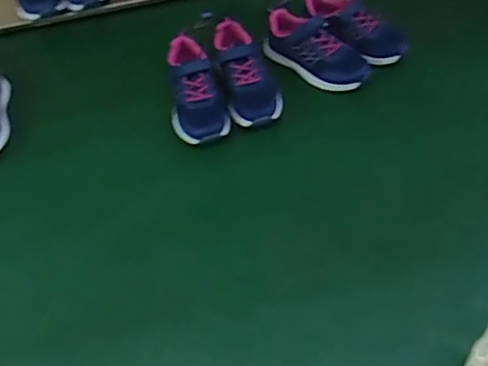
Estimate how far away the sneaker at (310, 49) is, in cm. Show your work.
Edge pixels: (268, 15), (367, 78)
Actual span parallel to the image plane ≈ 19.5 cm
Apparent span = √((367 − 268)² + (78 − 15)²) = 117 px
Focal length ≈ 560 px
Depth = focal length × actual span ÷ apparent span = 560 × 19.5 ÷ 117 = 93.3 cm
